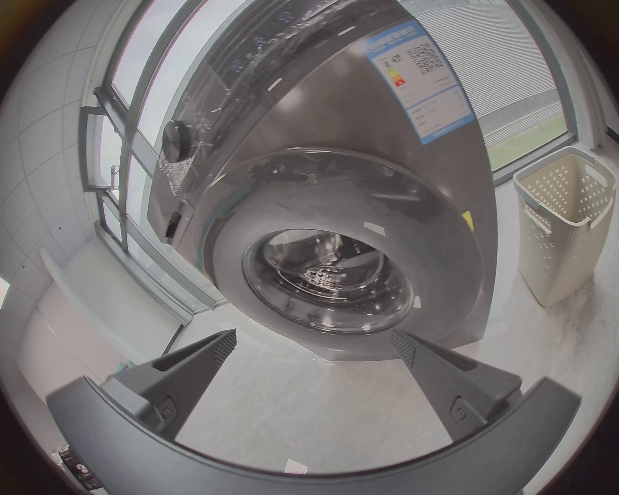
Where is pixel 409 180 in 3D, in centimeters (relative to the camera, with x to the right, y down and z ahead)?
(10.3, -6.8, 15.1)

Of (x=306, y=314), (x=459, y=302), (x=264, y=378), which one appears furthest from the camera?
(x=264, y=378)

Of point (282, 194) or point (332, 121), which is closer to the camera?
point (332, 121)

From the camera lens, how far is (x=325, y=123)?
0.442ft

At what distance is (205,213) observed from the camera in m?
0.244

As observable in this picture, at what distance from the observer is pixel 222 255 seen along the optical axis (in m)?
0.314

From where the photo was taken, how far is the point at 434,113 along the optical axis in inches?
4.01

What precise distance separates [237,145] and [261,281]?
0.271m

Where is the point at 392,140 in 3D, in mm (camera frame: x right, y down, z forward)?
(76, -99, 130)

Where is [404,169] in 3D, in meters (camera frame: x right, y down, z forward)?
(0.093, -0.078, 0.144)

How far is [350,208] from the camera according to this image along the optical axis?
19.2 centimetres

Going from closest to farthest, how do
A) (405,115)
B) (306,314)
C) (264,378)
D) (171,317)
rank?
(405,115) → (306,314) → (264,378) → (171,317)

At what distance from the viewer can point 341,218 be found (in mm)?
201

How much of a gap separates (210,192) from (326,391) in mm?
756

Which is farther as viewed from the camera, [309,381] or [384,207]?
[309,381]

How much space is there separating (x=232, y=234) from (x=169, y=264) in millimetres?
2448

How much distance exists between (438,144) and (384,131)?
5.5 centimetres

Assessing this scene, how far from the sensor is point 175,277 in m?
1.938

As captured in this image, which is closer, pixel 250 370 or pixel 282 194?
pixel 282 194

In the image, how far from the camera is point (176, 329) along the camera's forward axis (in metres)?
2.675

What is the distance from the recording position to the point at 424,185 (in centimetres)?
14.8

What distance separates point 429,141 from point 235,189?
0.229 m

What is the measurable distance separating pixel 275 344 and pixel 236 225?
93.8 cm
